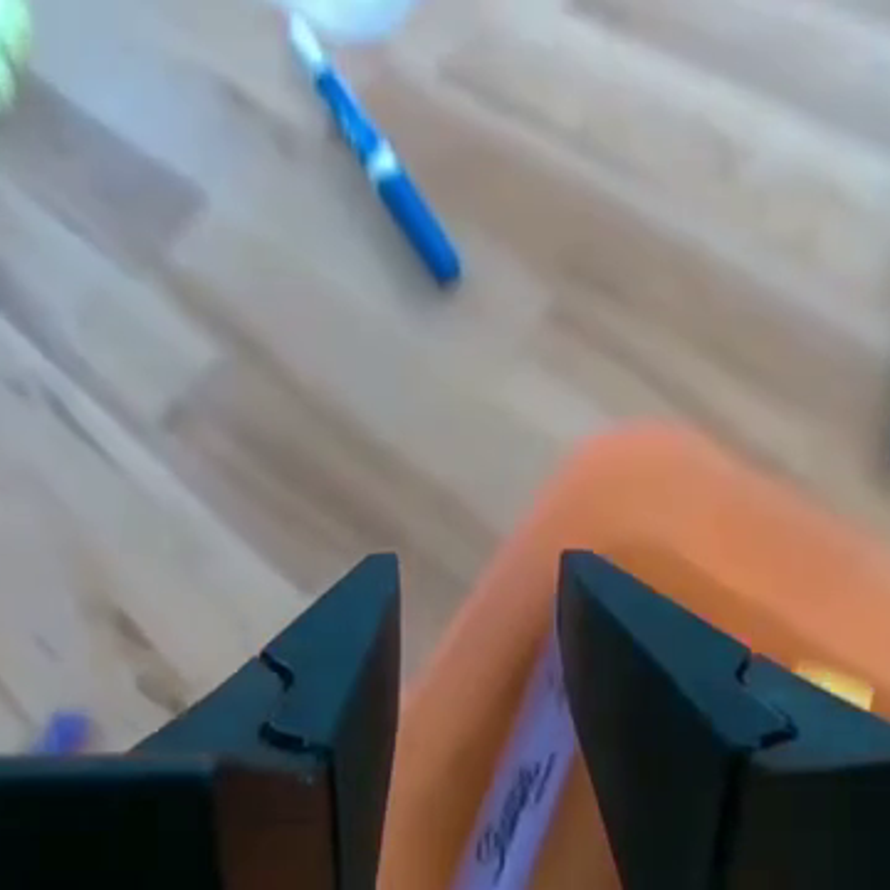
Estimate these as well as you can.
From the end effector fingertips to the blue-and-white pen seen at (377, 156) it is 0.216 m.
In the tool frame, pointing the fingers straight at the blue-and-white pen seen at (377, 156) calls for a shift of 0.024 m to the left and 0.051 m up.
